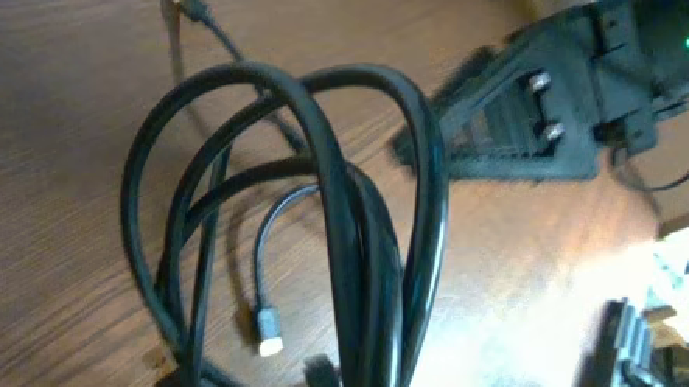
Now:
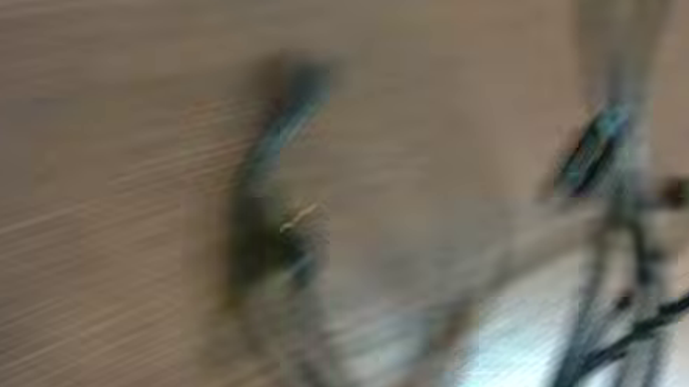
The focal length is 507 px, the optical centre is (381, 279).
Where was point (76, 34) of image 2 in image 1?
out of view
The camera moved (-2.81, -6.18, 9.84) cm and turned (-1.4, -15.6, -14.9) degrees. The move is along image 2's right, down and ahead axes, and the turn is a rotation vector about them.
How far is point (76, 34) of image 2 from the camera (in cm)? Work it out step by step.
Same point in image 1: out of view, so can't triangulate
Depth by eye ≈ 17.1 cm
